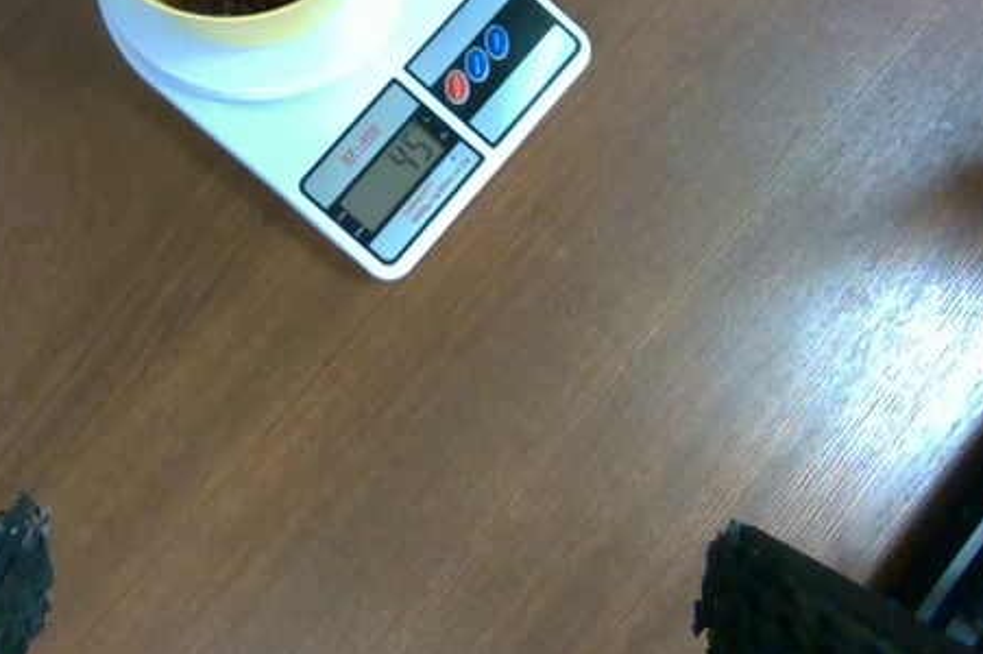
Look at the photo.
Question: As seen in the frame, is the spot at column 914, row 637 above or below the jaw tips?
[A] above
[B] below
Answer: [B]

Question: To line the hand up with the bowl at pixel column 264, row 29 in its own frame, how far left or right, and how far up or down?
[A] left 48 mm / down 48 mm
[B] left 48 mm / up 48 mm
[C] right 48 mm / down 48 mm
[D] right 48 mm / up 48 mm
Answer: [B]

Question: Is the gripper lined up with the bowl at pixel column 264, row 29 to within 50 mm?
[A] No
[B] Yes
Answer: [A]

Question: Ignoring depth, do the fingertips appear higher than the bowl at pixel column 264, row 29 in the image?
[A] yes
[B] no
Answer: [B]

